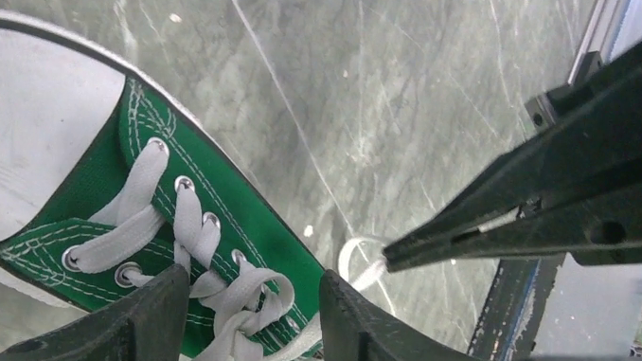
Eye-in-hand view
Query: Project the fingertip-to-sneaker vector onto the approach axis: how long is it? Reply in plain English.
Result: The forward distance from the fingertips along the approach axis to the sneaker is 0.015 metres.
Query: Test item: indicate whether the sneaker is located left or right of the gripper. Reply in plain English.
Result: Relative to my fingers, the sneaker is on my left.
